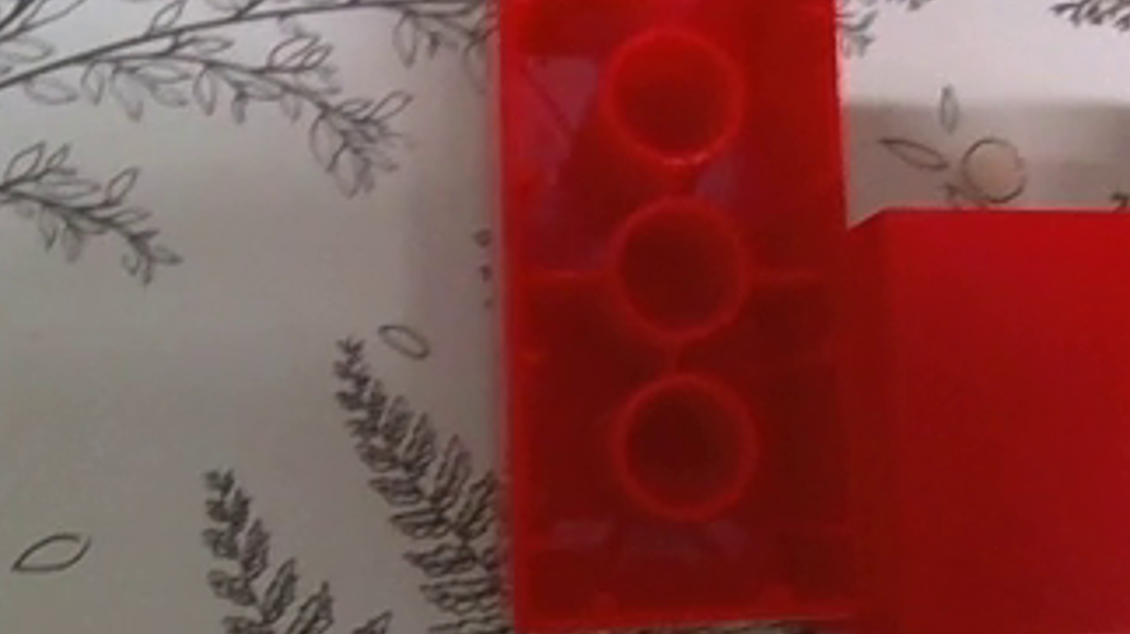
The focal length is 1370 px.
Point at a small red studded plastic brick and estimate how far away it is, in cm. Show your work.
Location: (669, 204)
Opposite edges: (501, 275), (837, 269)
Apparent size = sqrt((837 - 501)**2 + (275 - 269)**2) = 336 px
Physical size ~ 3.1 cm
Depth = focal length * physical size / apparent size = 1370 * 3.1 / 336 = 12.6 cm
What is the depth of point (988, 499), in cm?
11.8
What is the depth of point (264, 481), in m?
0.13
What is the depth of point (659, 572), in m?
0.12
